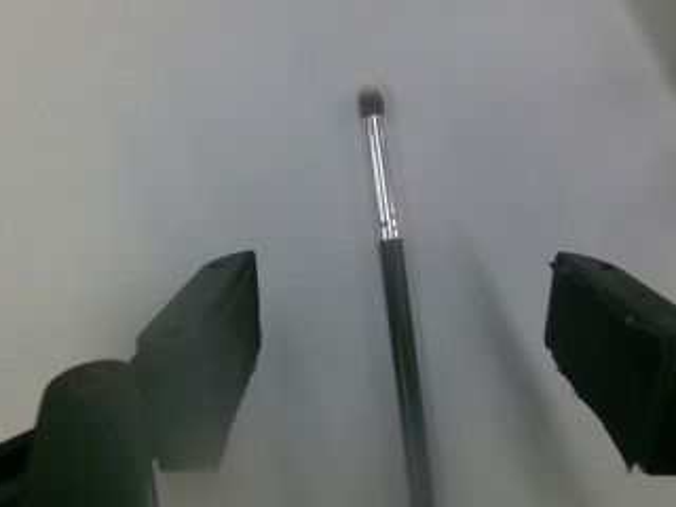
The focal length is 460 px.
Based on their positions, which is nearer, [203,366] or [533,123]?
[203,366]

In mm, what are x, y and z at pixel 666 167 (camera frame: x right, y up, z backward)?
(103, 27, -137)

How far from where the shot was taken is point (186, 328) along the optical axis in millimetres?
70

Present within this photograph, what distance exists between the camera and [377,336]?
0.148 metres

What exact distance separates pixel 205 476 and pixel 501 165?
14.0cm

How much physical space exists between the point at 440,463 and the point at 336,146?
10.7cm

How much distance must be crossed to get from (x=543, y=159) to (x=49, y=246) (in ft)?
0.564

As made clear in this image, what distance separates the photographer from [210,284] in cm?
8.4

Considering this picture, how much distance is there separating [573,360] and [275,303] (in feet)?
0.309

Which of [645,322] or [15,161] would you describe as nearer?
[645,322]

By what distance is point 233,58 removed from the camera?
0.530 ft

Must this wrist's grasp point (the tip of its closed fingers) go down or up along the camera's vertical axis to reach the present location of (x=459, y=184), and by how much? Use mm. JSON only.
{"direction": "up", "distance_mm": 28}

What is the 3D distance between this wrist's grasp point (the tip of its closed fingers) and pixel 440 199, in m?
0.047

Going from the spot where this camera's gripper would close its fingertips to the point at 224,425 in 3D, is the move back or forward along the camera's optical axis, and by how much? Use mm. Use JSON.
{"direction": "back", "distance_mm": 32}

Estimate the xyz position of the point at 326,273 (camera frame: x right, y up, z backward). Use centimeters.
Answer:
(-0.4, -0.7, -15.2)

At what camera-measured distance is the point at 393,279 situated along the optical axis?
14.3 cm

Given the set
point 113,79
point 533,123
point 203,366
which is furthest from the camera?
point 113,79

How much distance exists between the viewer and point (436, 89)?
150mm

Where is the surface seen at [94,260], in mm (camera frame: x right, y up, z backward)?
(-85, -3, -165)

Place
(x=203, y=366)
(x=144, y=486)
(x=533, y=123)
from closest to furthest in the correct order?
(x=144, y=486), (x=203, y=366), (x=533, y=123)

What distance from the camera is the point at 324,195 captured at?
153mm

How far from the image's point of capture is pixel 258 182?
15.7 centimetres

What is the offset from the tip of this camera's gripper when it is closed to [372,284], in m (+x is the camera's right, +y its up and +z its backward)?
(-0.004, -0.004, -0.037)

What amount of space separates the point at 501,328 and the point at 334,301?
0.177ft

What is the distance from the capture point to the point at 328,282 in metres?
0.151

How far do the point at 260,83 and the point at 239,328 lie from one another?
10.3cm

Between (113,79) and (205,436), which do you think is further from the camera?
(113,79)
